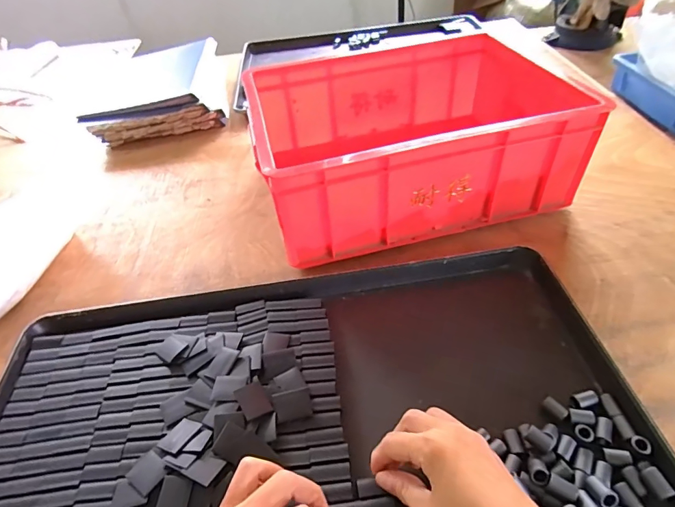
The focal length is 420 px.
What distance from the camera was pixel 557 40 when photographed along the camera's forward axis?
0.974 m

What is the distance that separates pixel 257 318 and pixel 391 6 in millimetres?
2466

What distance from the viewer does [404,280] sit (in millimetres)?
499

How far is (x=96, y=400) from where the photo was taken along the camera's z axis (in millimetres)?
412

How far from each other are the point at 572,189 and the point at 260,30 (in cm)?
243.7

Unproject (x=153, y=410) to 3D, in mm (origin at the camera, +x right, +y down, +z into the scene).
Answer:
(-175, 148, 401)

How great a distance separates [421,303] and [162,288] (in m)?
0.322

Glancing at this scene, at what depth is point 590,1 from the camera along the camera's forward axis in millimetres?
879

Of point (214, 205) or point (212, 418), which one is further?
point (214, 205)

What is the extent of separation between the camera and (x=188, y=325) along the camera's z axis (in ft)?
1.540

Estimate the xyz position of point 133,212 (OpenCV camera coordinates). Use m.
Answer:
(-0.318, -0.065, 0.658)

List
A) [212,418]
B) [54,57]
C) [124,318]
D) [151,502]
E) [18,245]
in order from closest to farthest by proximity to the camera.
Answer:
1. [151,502]
2. [212,418]
3. [124,318]
4. [18,245]
5. [54,57]

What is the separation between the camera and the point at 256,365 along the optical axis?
417mm

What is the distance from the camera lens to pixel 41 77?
1.320 meters

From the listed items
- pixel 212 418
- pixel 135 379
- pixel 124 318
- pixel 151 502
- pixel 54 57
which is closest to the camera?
pixel 151 502

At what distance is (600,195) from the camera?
581 mm

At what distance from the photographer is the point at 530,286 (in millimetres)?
474

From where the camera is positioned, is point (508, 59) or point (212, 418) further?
point (508, 59)

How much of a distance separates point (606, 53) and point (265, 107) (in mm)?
788

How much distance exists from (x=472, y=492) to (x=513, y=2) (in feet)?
7.651

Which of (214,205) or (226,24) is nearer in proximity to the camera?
(214,205)

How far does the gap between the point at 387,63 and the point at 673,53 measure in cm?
51.1

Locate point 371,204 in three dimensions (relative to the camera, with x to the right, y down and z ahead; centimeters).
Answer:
(3.9, -5.7, 48.9)
